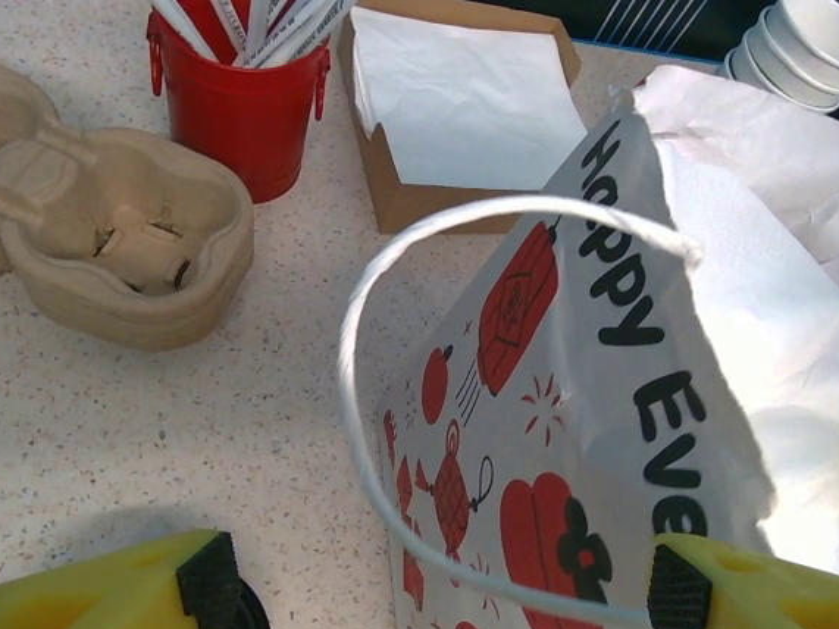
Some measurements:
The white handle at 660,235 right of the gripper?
yes
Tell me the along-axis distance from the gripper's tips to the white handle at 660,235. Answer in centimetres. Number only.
6.4
